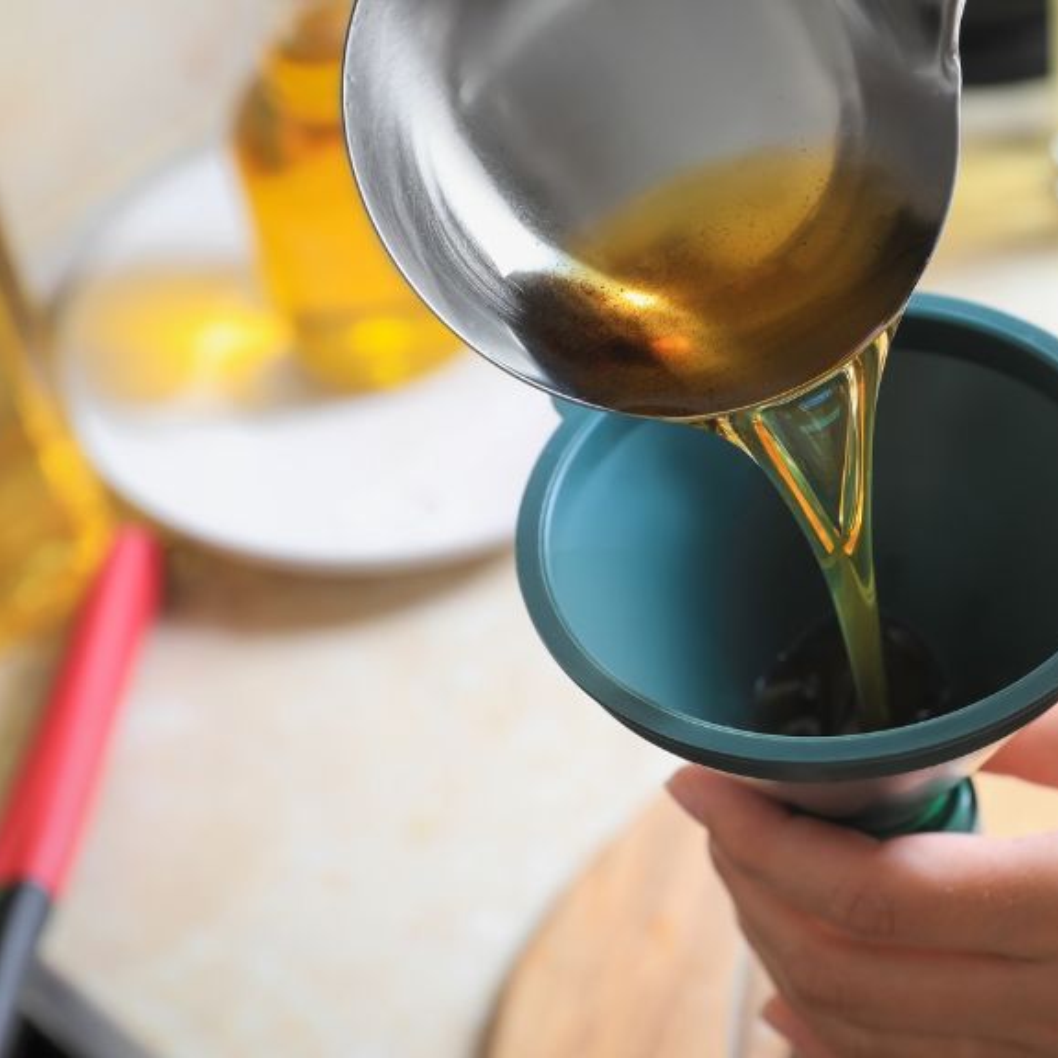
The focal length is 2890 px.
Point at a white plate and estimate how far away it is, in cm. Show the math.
Position in the image: (256, 410)
Endpoints: (72, 287), (504, 542)
Size in pixels = sqrt((504 - 72)^2 + (542 - 287)^2) = 502 px
Actual size ≈ 13.3 cm
Depth = focal length * actual size / size in pixels = 2890 * 13.3 / 502 = 76.6 cm
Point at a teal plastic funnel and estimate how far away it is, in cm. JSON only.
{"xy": [946, 544], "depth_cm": 59.6}
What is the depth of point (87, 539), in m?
0.74
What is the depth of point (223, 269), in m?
0.81
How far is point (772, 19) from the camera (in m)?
0.51
